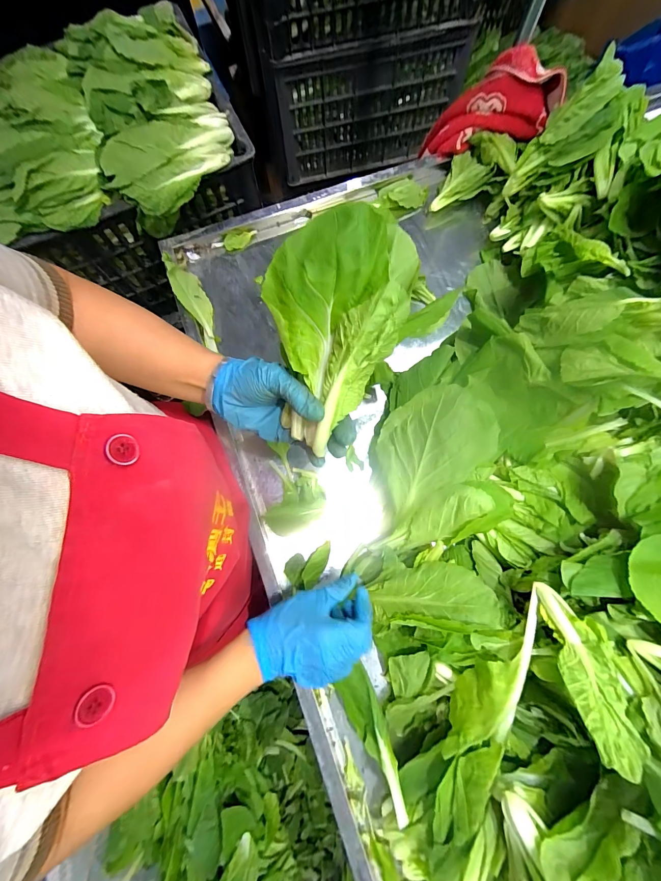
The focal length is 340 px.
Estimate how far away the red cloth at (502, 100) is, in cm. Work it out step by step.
Endpoints: (531, 44), (419, 157)
True size ~ 23.0 cm
Size in the image = sqrt((531 - 419)**2 + (157 - 44)**2) = 159 px
Depth = focal length * true size / size in the image = 340 * 23.0 / 159 = 49.2 cm
